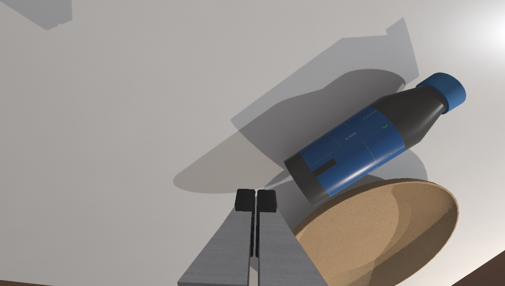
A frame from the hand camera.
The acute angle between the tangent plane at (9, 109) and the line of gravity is 90°.
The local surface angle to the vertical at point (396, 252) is 67°.
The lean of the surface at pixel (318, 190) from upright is 78°.
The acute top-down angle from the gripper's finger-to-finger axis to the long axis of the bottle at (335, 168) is 35°.
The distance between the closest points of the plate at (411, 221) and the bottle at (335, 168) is 1.9 centimeters.
